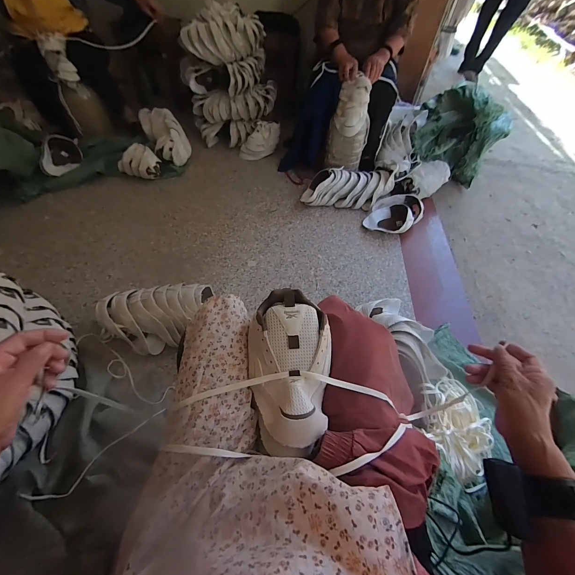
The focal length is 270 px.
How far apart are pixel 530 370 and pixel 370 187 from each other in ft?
3.618

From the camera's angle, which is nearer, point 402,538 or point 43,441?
point 402,538

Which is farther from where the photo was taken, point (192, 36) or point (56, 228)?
point (192, 36)

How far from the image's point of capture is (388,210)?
1.269 metres

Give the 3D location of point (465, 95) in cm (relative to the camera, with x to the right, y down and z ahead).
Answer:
(95.5, -103.3, 144.5)

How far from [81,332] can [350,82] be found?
144.0cm

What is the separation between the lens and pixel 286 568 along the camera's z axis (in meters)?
0.207

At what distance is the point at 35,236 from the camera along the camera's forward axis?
1149 mm

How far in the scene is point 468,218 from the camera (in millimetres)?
1390

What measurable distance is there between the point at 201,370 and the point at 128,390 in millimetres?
560

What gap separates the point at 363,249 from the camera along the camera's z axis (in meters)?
1.181

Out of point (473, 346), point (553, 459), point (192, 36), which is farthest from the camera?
point (192, 36)

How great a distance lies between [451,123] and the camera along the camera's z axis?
4.651ft

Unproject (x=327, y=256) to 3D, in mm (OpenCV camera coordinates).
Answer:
(168, -131, 1147)

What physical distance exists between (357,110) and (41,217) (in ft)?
4.861

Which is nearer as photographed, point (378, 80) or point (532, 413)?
point (532, 413)

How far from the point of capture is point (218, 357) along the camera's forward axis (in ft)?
1.350

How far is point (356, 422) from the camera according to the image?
384 mm

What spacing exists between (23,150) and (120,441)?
57.58 inches

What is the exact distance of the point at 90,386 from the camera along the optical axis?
767mm

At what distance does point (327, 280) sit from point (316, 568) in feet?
2.984

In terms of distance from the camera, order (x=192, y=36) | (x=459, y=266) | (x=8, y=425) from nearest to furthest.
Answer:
(x=8, y=425) < (x=459, y=266) < (x=192, y=36)

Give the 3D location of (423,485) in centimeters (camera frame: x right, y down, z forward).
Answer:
(18.2, 26.5, 36.7)
